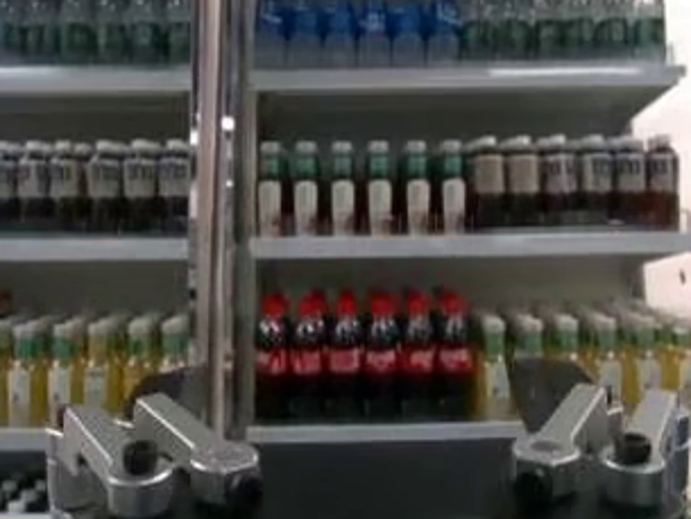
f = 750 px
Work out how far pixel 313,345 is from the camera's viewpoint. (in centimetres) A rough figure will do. 145
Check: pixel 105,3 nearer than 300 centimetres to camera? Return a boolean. true
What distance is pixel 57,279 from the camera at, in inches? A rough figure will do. 69
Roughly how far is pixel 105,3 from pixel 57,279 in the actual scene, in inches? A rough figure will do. 25
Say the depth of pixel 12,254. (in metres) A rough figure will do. 1.44
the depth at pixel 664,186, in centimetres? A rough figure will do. 148
